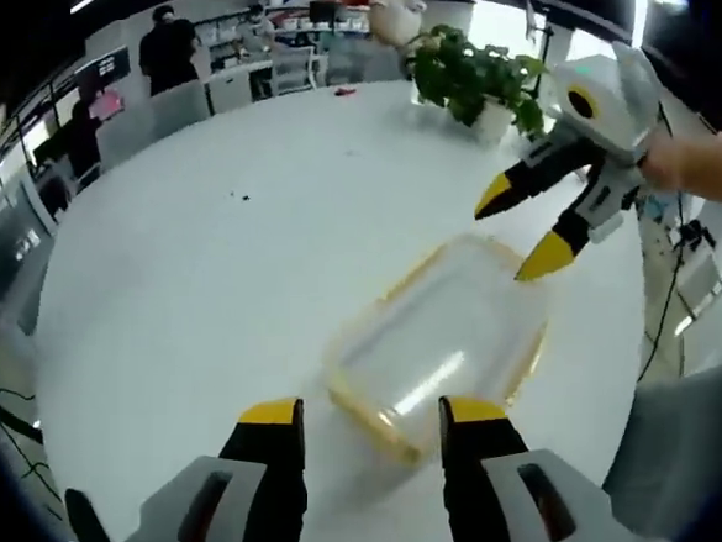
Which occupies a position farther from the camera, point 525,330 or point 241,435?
point 525,330

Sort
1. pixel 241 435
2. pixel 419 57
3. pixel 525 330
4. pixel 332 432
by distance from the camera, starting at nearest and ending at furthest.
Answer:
pixel 241 435
pixel 332 432
pixel 525 330
pixel 419 57

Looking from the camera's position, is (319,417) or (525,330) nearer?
(319,417)

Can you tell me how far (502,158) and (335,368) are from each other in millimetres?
572

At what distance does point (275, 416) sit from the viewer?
85 mm

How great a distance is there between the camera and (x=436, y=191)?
0.379m

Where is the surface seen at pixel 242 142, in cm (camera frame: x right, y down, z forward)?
(-26.4, -28.3, 48.7)

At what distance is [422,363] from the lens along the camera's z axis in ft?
0.701

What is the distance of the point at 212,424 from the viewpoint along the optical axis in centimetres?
16.7

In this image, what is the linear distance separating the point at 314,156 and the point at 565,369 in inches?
19.47

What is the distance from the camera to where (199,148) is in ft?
1.595

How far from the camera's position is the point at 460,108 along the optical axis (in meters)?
0.511

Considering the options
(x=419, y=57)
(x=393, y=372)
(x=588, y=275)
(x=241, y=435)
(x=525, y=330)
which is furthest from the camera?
(x=419, y=57)

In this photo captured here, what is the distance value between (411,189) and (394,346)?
9.83 inches

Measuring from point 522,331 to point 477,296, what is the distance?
0.213ft

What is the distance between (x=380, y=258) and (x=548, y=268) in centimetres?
17.6

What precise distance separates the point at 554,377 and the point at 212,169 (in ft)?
1.991

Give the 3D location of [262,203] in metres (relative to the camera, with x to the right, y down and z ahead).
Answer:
(-0.139, -0.096, 0.343)

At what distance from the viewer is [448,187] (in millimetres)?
392

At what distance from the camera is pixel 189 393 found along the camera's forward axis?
0.180 m

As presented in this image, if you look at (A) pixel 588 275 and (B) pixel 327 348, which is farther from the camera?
(A) pixel 588 275

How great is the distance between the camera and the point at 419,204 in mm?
355

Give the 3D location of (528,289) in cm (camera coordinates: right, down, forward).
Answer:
(20.3, 2.1, 27.1)
